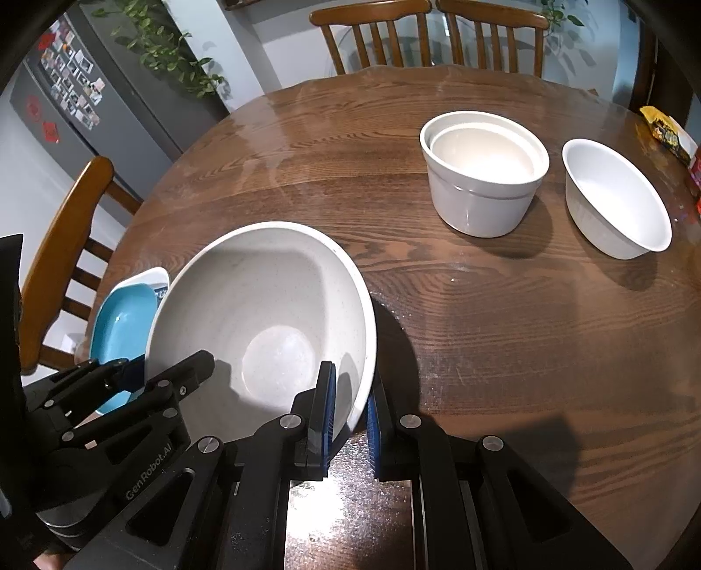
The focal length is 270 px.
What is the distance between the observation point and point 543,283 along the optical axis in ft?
0.482

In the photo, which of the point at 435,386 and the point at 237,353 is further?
the point at 237,353

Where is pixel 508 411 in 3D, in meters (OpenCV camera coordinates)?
(0.090, 0.063, 0.124)

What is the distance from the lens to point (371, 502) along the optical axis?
12.1cm

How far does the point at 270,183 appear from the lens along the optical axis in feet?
0.838

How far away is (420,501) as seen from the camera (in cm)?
5.1

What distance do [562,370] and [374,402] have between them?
0.412 ft

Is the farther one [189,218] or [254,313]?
[189,218]

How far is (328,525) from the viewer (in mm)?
118

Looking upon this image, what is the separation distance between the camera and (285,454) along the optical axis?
0.217ft

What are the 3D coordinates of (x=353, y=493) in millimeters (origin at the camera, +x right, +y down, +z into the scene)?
(3, 110, 125)

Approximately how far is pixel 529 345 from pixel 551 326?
0.072ft

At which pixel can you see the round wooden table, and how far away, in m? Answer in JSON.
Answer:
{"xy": [525, 350], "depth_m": 0.135}

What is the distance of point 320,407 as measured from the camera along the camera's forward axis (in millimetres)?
86

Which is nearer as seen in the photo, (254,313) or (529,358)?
(529,358)

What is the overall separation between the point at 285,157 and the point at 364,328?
25.2 centimetres

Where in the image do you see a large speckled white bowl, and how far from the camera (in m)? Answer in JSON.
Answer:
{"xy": [261, 298], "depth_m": 0.168}

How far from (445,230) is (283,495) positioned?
0.183 metres

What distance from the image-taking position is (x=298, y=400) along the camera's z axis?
0.308 ft
